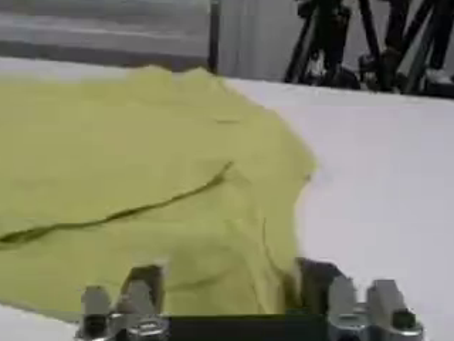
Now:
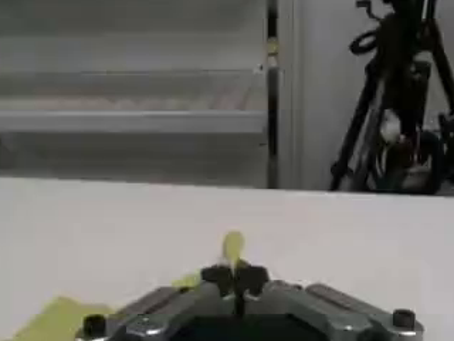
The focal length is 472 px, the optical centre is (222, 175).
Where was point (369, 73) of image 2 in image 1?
[305, 16]
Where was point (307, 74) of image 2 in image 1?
[256, 17]
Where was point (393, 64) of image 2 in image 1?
[321, 7]
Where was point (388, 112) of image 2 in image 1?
[315, 50]
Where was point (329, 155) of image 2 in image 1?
hidden
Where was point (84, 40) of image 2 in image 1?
out of view
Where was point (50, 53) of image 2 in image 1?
out of view
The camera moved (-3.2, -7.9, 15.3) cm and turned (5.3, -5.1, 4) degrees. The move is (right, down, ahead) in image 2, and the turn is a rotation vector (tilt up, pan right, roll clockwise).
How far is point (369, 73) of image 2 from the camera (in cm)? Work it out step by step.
Same point in image 1: (305, 16)
Lens distortion: small
Corrected for the turn = (305, 16) rotated by (-5.3, 5.1, -4) degrees = (336, 54)
Parallax in x = 336 - 369 = -33 px
Pixels from centre = 336 - 222 = 114 px
Depth = (focal length × move right - pixels from centre × move ahead) / parallax = (472 × (-3.2) - 114 × 15.3) / (-33) = (-1510.4 - 1744.2) / (-33) = -3254.6 / (-33) = 98.6 cm
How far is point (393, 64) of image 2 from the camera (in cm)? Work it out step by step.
Same point in image 1: (321, 7)
Lens distortion: small
Corrected for the turn = (321, 7) rotated by (-5.3, 5.1, -4) degrees = (352, 44)
Parallax in x = 352 - 393 = -41 px
Pixels from centre = 352 - 222 = 130 px
Depth = (focal length × move right - pixels from centre × move ahead) / parallax = (472 × (-3.2) - 130 × 15.3) / (-41) = (-1510.4 - 1989) / (-41) = -3499.4 / (-41) = 85.4 cm
